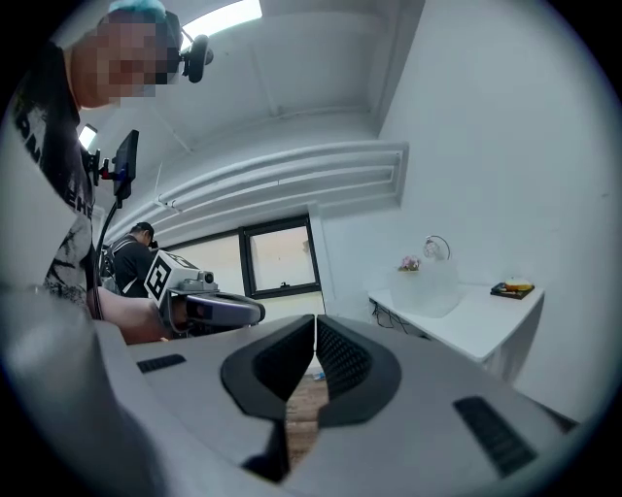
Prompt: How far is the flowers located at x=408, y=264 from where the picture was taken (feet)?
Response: 2.6

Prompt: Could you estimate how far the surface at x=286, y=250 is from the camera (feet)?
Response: 5.9

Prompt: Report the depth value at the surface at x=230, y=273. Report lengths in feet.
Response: 5.8

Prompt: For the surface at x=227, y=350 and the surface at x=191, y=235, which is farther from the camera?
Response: surface at x=191, y=235

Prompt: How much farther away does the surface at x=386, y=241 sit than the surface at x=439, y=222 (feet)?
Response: 1.7

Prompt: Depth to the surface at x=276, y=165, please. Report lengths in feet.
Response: 4.1

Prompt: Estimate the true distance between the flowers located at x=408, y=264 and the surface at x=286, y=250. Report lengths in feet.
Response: 4.5

